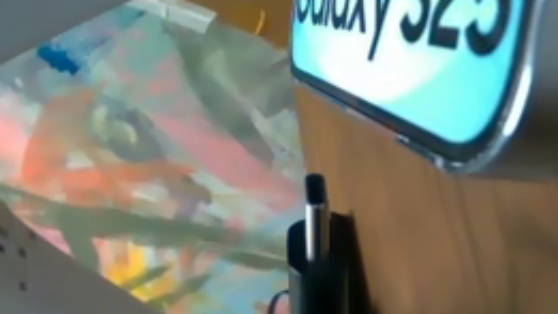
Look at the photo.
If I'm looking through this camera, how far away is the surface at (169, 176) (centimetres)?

113.6cm or so.

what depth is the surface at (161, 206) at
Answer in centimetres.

119.1cm or so.

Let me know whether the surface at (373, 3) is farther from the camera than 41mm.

Yes

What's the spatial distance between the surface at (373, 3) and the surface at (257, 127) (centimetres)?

100.5cm

